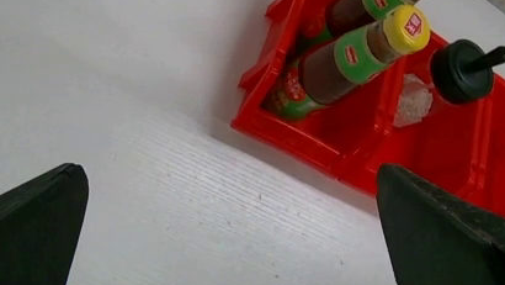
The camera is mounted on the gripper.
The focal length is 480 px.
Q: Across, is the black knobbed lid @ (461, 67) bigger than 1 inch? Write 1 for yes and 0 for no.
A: 1
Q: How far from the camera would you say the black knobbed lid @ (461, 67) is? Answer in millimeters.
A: 452 millimeters or so.
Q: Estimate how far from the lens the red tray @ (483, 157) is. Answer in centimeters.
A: Depth: 47.9 centimeters.
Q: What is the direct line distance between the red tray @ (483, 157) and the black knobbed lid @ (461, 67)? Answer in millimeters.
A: Around 97 millimeters.
